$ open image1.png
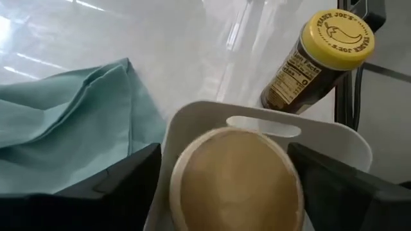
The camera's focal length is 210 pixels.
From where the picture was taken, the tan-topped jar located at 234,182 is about 0.088 m away.
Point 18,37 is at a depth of 0.250 m.
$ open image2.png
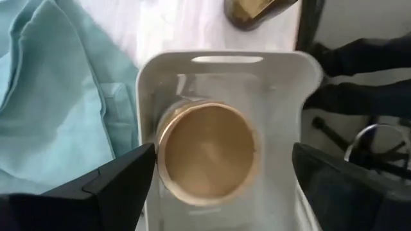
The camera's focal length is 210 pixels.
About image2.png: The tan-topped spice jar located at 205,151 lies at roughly 0.122 m from the camera.
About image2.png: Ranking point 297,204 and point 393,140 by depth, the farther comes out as point 393,140.
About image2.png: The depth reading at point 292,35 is 0.247 m.
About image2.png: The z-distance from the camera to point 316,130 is 1.198 m.
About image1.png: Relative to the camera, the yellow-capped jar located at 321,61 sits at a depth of 0.149 m.
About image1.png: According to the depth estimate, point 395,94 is 1.385 m from the camera.
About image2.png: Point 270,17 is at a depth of 0.186 m.
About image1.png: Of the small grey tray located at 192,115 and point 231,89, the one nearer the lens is the small grey tray located at 192,115.
